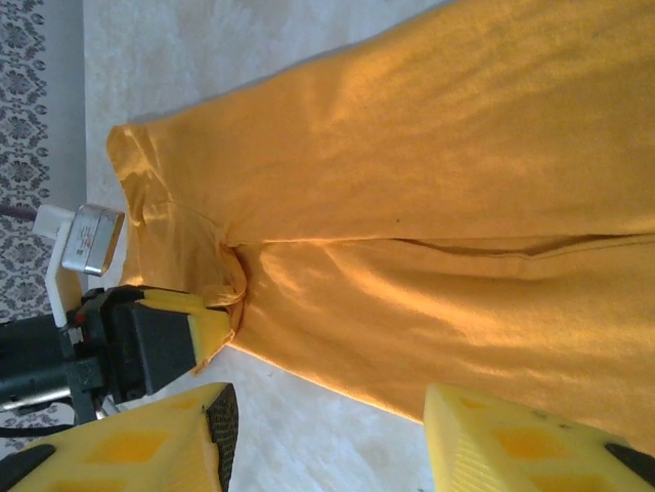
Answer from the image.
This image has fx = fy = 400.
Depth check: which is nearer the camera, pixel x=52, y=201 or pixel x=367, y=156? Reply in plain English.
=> Between pixel x=52, y=201 and pixel x=367, y=156, the one that comes first in depth is pixel x=367, y=156.
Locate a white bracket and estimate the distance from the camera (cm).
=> x=61, y=278, 24.9 cm
